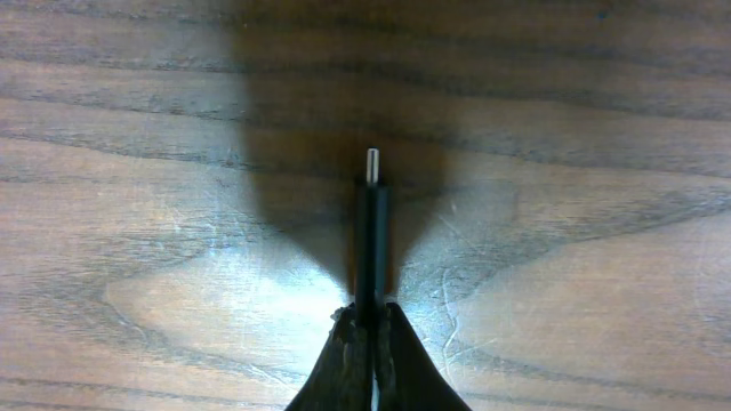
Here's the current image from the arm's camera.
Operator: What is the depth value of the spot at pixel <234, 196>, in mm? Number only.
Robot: 84
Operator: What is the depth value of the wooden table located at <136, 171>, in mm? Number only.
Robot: 81
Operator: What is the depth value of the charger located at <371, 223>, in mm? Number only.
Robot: 85
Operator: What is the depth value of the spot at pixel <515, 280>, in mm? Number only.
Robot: 95
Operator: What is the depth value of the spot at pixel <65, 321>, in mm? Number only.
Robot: 104
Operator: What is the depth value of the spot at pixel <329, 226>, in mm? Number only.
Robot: 88
